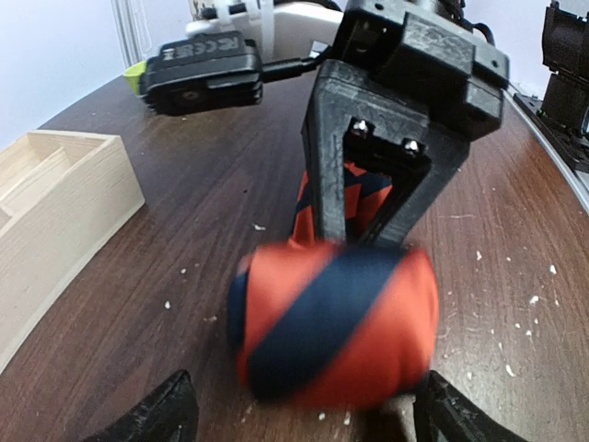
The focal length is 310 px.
What's the camera depth reading for the roll at <336, 327>, in cm? Reply in plain English.
The photo places the roll at <336, 327> at a depth of 7.9 cm.
am i right that the point at <496, 124> is further from camera than the point at <93, 284>
No.
What's the depth of the point at <538, 198> in this frame, in cm? Reply in plain English.
The distance from the camera to the point at <538, 198> is 19.2 cm.
Could you tell me how far apart the point at <538, 198> and the roll at <336, 327> really are, in cm? Reply in plain English.
In the real scene, the point at <538, 198> and the roll at <336, 327> are separated by 21.4 cm, point to point.
What depth would a depth sensor at the camera report for the point at <469, 64>, in cm? Reply in plain English.
Judging by eye, the point at <469, 64> is 8.2 cm from the camera.
